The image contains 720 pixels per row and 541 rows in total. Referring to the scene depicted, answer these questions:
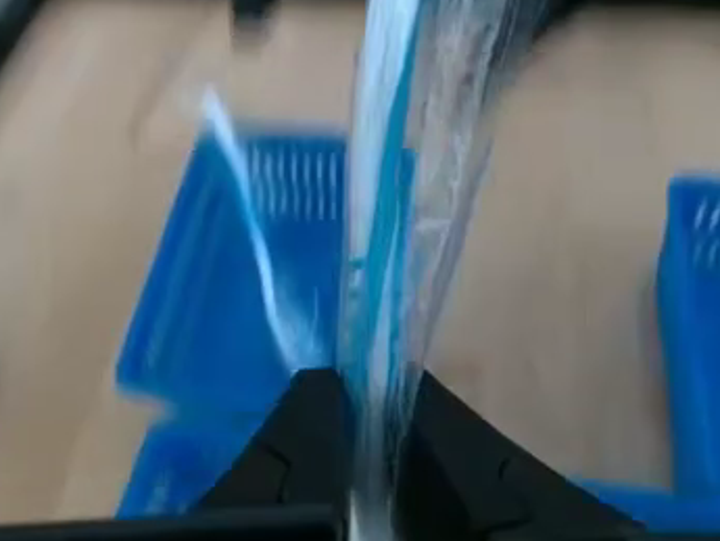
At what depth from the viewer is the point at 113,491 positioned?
11.90 inches

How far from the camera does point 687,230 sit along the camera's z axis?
33.9 cm

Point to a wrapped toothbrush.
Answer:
(408, 136)

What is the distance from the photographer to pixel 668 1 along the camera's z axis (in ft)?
1.558

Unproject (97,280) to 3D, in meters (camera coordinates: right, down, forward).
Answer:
(-0.147, 0.006, 0.365)

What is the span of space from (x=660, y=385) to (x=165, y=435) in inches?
8.98

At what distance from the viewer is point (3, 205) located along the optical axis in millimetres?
396

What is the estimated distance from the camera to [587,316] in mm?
350

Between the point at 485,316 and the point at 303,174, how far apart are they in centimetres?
12.0

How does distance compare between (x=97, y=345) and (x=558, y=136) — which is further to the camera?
(x=558, y=136)

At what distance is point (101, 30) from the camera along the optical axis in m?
0.486

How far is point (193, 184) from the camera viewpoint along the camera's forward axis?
1.104ft

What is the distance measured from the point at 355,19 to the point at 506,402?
297 mm

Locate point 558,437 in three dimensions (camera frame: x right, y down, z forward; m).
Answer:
(0.090, 0.076, 0.316)

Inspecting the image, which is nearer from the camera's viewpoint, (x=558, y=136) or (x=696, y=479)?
(x=696, y=479)

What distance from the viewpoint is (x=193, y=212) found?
0.337m

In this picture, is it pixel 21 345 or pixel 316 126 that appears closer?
pixel 21 345
